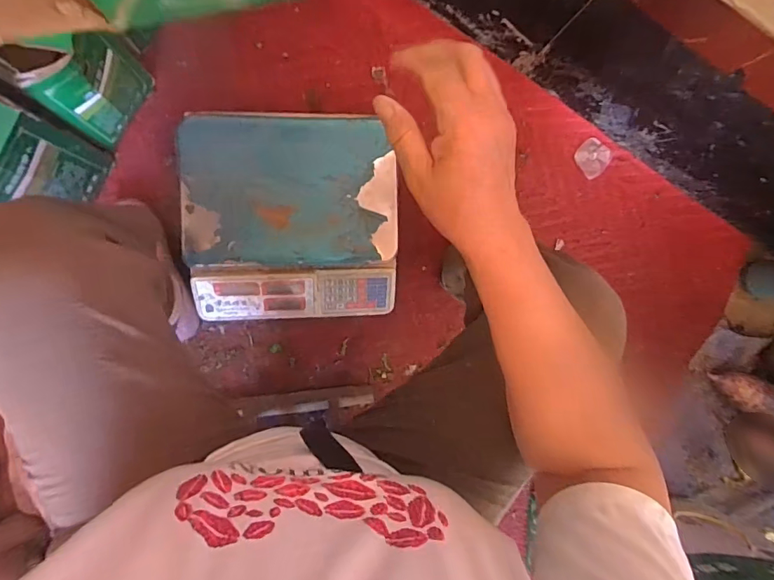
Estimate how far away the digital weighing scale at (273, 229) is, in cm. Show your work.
Edge pixels: (180, 217), (398, 217)
Actual size ~ 35.3 cm
Size in the image = 398 - 180 = 218 px
Focal length ~ 470 px
Distance from the camera = focal length * actual size / size in the image = 470 * 35.3 / 218 = 76.1 cm
